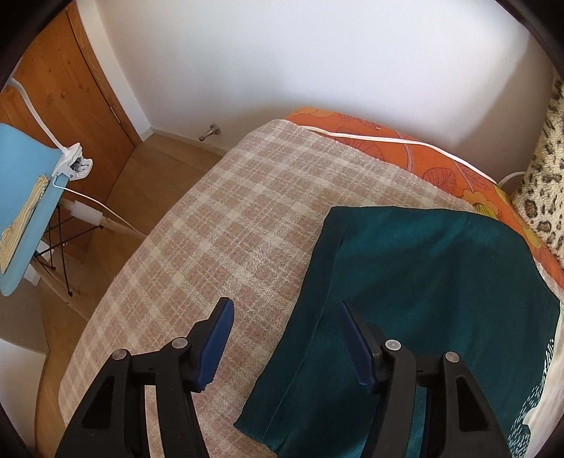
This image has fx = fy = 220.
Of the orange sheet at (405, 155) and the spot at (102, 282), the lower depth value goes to the orange sheet at (405, 155).
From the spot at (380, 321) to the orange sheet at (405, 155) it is 19.3 cm.
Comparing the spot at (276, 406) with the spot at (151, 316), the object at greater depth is the spot at (151, 316).
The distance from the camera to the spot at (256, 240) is 18.0 cm.
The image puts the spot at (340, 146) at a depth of 22.4 cm.
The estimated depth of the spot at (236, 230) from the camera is 18.7 cm.
